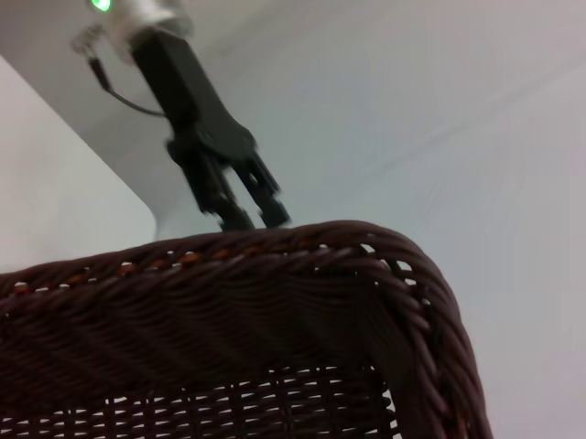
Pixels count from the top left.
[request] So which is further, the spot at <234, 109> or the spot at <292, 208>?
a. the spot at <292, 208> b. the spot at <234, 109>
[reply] b. the spot at <234, 109>
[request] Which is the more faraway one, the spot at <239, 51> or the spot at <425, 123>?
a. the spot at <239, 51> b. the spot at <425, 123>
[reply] a. the spot at <239, 51>
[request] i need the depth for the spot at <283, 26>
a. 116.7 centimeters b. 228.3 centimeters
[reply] a. 116.7 centimeters
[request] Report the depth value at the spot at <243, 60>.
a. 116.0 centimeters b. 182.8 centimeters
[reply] a. 116.0 centimeters
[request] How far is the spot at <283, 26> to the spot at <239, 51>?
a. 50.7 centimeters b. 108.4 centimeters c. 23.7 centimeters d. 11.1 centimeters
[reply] d. 11.1 centimeters
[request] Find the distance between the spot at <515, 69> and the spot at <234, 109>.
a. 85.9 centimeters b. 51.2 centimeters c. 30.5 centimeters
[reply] b. 51.2 centimeters
